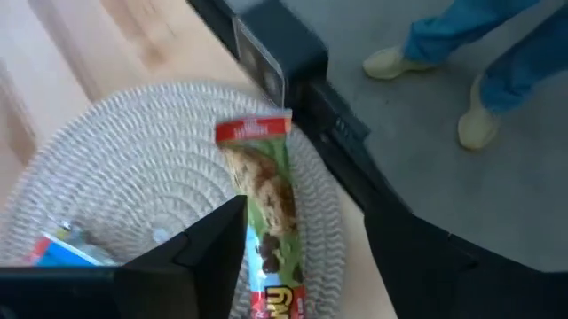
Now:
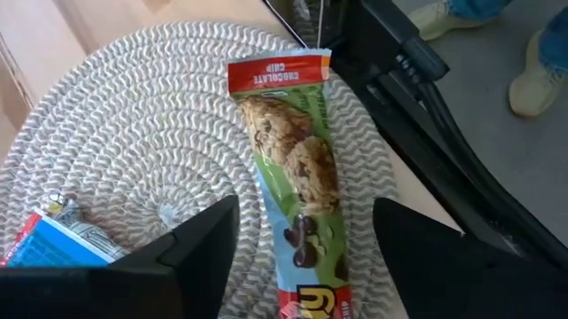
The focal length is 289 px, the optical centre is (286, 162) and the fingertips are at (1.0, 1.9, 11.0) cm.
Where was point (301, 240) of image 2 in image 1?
[268, 253]
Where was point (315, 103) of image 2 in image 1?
[280, 151]
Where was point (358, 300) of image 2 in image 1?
[312, 301]
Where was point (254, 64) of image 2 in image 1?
[235, 122]
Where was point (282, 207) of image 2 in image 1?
[254, 229]
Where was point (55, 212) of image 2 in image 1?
[63, 236]
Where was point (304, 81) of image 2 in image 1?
[272, 134]
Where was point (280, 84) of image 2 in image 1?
[254, 136]
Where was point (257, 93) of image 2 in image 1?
[237, 143]
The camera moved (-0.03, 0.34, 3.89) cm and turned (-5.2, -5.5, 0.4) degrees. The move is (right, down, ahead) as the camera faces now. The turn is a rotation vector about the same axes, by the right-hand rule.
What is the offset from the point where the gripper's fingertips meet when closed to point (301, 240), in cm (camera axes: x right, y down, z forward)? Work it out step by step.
In image 1: (268, 253)
Lens distortion: small
Without the rotation = (268, 253) rotated by (5.2, 5.5, -0.4) degrees = (296, 225)
Shift in y = 225 − 240 = -15 px
Pixels from centre = 225 − 162 = 63 px
Depth = (focal length × move down − pixels from centre × move ahead) ÷ shift = (289 × 0.34 − 63 × 3.89) ÷ (-15) = (98.26 − 245.07) ÷ (-15) = -146.81 ÷ (-15) = 9.8 cm
Right of the camera = (x − centre x) × depth ÷ focal length = (301 − 286) × 9.8 ÷ 289 = 0.5 cm
Down from the camera = (y − centre y) × depth ÷ focal length = (240 − 162) × 9.8 ÷ 289 = 2.6 cm
Offset = (right, down, depth) − fingertips = (0.5, 2.6, 9.8) − (1.0, 1.9, 11.0) = (-0.5, 0.7, -1.2) cm
Would closing now pinch that exact spot? yes
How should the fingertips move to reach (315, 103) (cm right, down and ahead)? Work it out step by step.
In image 1: (280, 151)
Lens distortion: small
Without the rotation = (280, 151) rotated by (5.2, 5.5, -0.4) degrees = (308, 124)
Shift in y = 124 − 103 = 21 px
Pixels from centre = 124 − 162 = -38 px
Depth = (focal length × move down − pixels from centre × move ahead) ÷ shift = (289 × 0.34 − (-38) × 3.89) ÷ 21 = (98.26 − (-147.82)) ÷ 21 = 246.08 ÷ 21 = 11.7 cm
Right of the camera = (x − centre x) × depth ÷ focal length = (315 − 286) × 11.7 ÷ 289 = 1.2 cm
Down from the camera = (y − centre y) × depth ÷ focal length = (103 − 162) × 11.7 ÷ 289 = -2.4 cm
Offset = (right, down, depth) − fingertips = (1.2, -2.4, 11.7) − (1.0, 1.9, 11.0) = (0.2, -4.3, 0.7) cm
Would closing now pinch that exact spot? no
